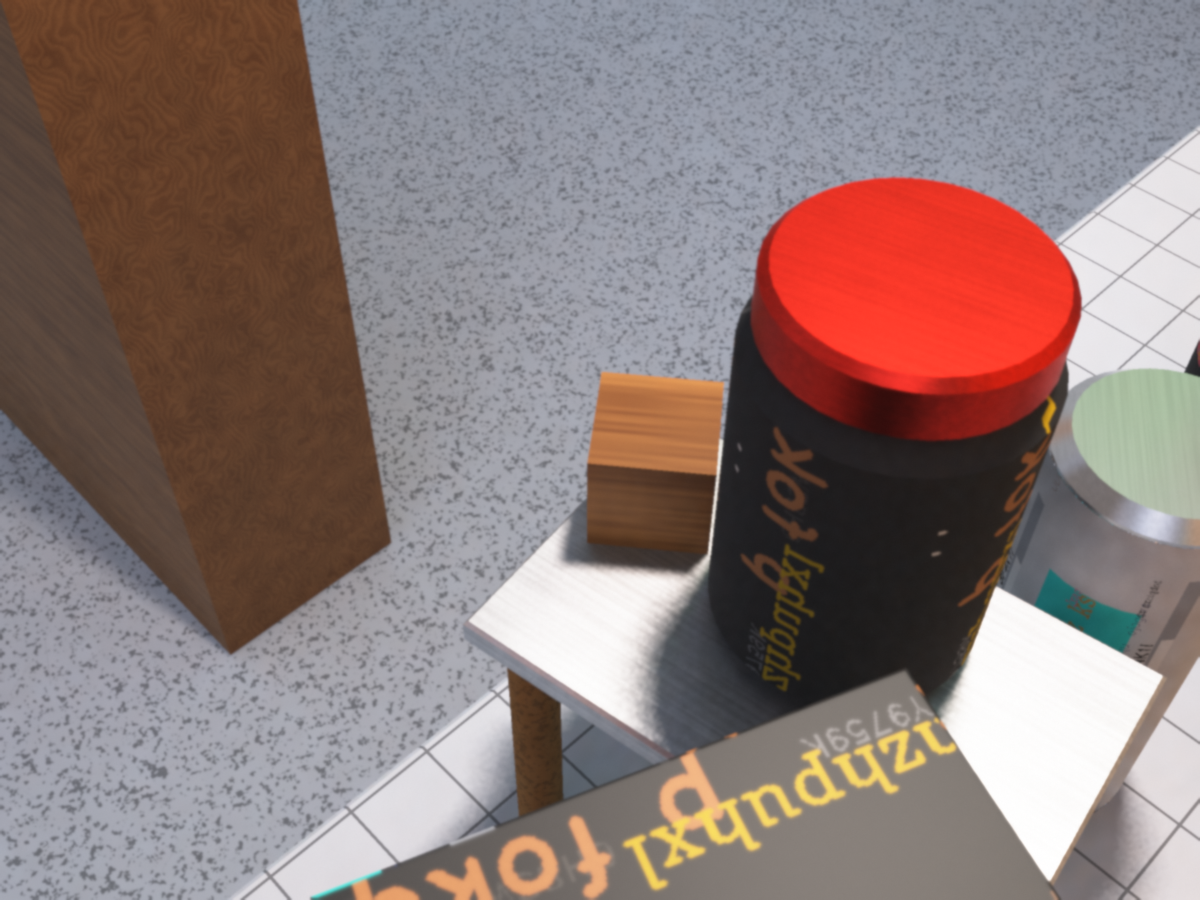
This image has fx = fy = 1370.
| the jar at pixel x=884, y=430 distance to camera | 0.23 m |
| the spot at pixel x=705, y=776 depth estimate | 0.19 m |
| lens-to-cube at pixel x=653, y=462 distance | 0.30 m |
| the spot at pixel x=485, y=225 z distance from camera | 1.75 m |
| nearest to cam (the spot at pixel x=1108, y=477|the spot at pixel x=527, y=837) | The spot at pixel x=527, y=837 |
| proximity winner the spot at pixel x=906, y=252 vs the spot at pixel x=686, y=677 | The spot at pixel x=906, y=252 |
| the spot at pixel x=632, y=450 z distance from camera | 0.31 m |
